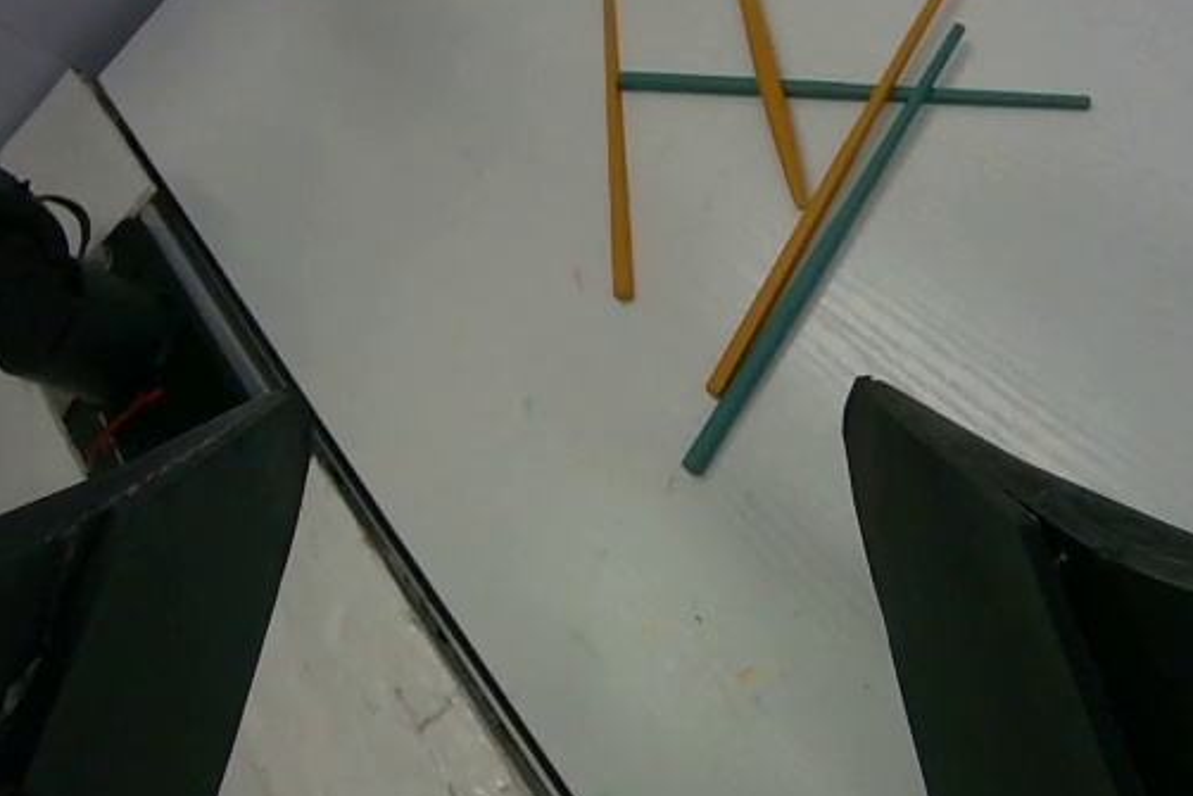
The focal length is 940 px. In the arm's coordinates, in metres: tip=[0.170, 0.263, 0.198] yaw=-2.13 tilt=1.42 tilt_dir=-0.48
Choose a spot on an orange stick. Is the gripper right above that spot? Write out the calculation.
Orange stick: at (849, 153)
Going straight down, the gripper lands at: (858, 604)
Error right in the picture ≈ 0.023 m
Error up in the picture ≈ 0.154 m
Picture right, in the arm's axes = (cos(yaw), sin(yaw)) = (cos(-2.13), sin(-2.13)) = (-0.531, -0.848)
Picture up, in the arm's axes = (-sin(yaw), cos(yaw)) = (0.848, -0.531)
Move = error right · picture right + error up · picture up = 0.023 · (-0.531, -0.848) + 0.154 · (0.848, -0.531) = (0.118, -0.101) m
New position = tip + move = (0.170, 0.263) + (0.118, -0.101) = (0.288, 0.162) m
Length of the move = √(0.118² + (-0.101)²) = 0.155 m
Lined up (within 0.02 m)? 0.155 ≥ 0.02, so no
